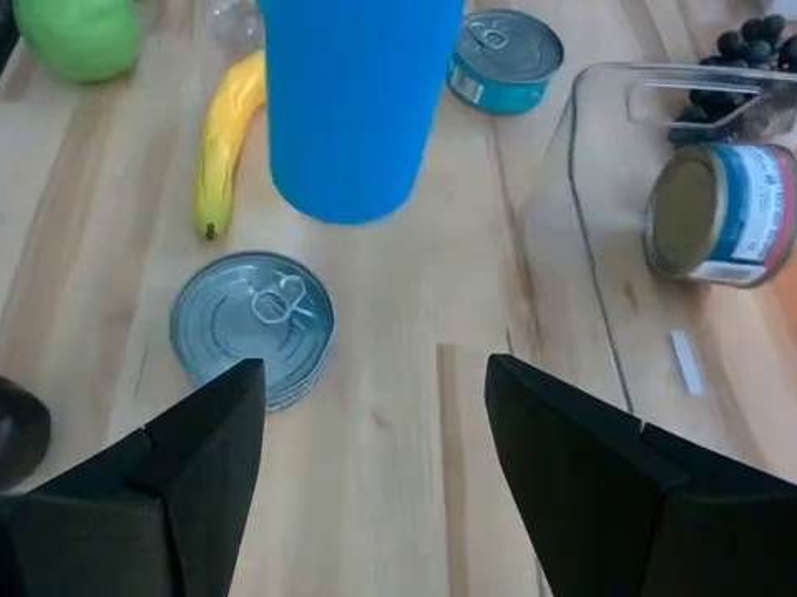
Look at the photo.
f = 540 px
Turning the picture 90 degrees clockwise into portrait, which half would hold the tin can at (728, 214), the top or bottom?
A. top
B. bottom
B

Would a person facing the camera see the blue plastic bottle at (359, 52) to the right of the tin can at (728, 214)?
A. no
B. yes
B

Flicking between left and right images of a stereo camera here, which would appear to jump less: the blue plastic bottle at (359, 52) or the tin can at (728, 214)?
A. the blue plastic bottle
B. the tin can
B

Would taping a card over the left half of the image leave the banana at (241, 92) mostly uncovered?
A. yes
B. no
B

Would an on-camera flash light the blue plastic bottle at (359, 52) less strongly than the tin can at (728, 214)?
A. yes
B. no
B

A graduated filter darkens the photo progressively toward its top edge. Which of the tin can at (728, 214) or the blue plastic bottle at (359, 52) gets darkened more?
A. the tin can
B. the blue plastic bottle
B

